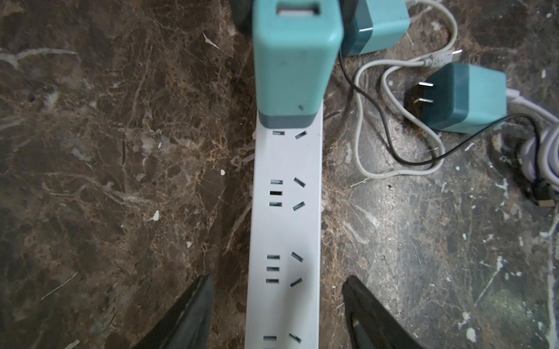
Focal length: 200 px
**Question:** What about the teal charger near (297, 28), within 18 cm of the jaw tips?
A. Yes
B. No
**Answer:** A

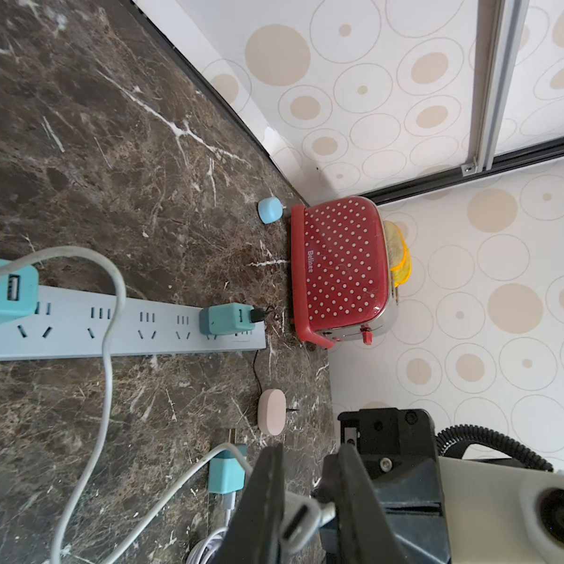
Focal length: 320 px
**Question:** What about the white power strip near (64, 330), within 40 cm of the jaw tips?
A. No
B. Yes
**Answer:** B

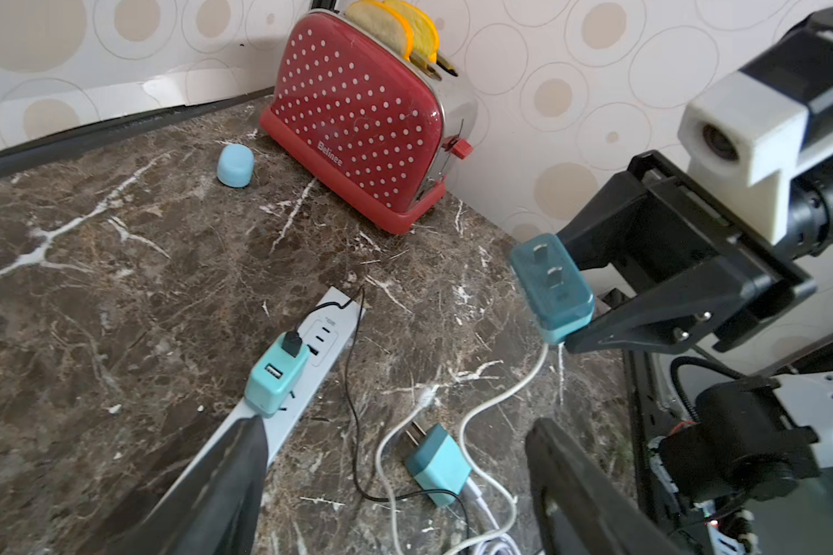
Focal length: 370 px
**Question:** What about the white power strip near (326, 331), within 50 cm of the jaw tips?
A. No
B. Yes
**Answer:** B

